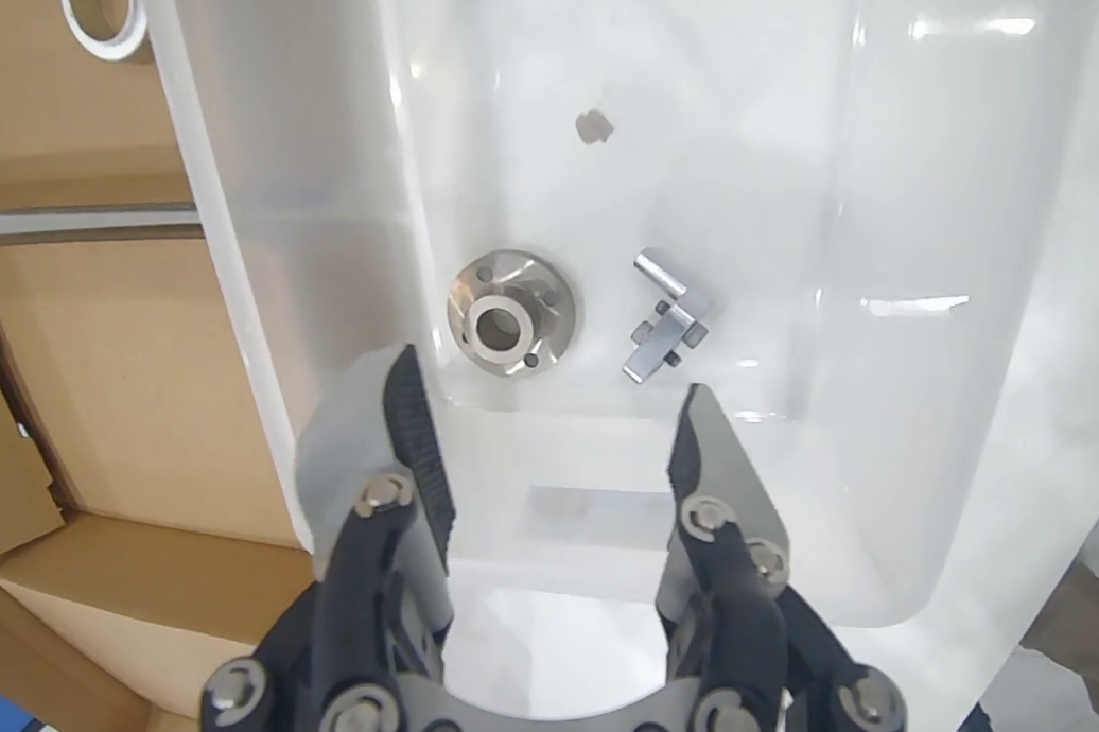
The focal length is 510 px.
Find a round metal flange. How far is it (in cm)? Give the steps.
Pixel: (509, 310)
Endpoints: (448, 312), (575, 312)
Apparent size = 575 - 448 = 127 px
Physical size ≈ 5.3 cm
Distance from the camera = focal length × physical size / apparent size = 510 × 5.3 / 127 = 21.3 cm
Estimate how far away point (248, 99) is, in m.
0.132
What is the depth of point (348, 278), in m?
0.186
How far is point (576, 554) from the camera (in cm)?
16.5
